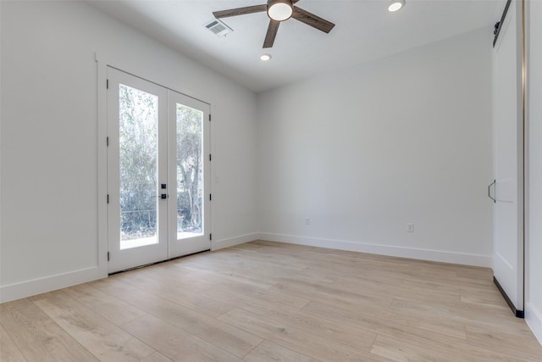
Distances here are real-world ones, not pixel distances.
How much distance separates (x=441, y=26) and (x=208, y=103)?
3.47 meters

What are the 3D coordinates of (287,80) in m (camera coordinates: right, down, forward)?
(0.31, -1.90, 4.88)

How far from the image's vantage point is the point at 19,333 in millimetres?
1804

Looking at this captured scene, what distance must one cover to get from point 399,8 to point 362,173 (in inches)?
87.0

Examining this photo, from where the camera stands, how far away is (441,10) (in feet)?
9.57

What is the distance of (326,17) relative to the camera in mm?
3029

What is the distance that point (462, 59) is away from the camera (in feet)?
11.1

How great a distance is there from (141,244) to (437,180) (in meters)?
4.08

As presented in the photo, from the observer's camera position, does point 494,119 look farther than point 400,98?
No

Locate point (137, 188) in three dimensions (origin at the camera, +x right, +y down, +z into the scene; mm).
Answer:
(-1724, 99, 3314)

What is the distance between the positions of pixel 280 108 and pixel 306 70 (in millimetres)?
913

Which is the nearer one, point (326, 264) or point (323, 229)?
point (326, 264)

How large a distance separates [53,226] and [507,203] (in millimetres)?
4371

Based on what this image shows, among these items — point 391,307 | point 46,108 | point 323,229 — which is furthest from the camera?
point 323,229

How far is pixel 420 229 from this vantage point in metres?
3.65

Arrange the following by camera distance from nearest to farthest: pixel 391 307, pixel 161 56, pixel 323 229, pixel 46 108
pixel 391 307 < pixel 46 108 < pixel 161 56 < pixel 323 229

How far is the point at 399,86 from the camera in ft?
12.6

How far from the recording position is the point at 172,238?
3.72m

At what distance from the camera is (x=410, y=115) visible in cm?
375

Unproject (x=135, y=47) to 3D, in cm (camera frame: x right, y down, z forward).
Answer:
(-177, -173, 333)

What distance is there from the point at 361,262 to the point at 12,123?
4.14 meters

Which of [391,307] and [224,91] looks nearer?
[391,307]

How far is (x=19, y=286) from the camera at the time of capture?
235 centimetres
